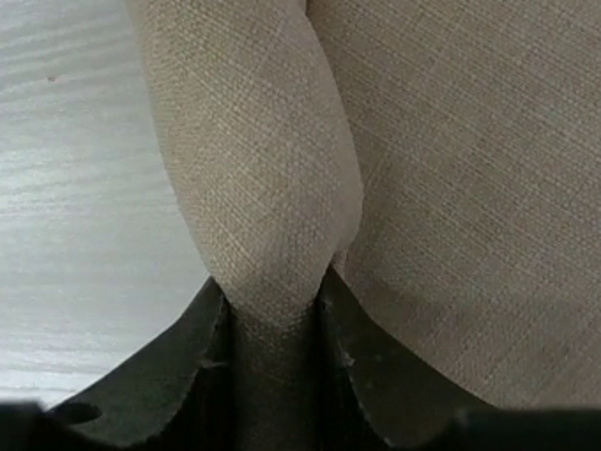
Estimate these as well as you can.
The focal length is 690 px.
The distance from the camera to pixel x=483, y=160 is 5.2in.
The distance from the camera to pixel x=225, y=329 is 4.6in.
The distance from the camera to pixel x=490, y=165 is 5.2in.
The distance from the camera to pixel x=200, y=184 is 4.7in.
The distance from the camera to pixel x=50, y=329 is 7.4in.
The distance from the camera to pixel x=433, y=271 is 5.5in.
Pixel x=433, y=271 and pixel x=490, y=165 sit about 1.0in from each other.
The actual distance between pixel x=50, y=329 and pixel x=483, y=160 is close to 4.9in.
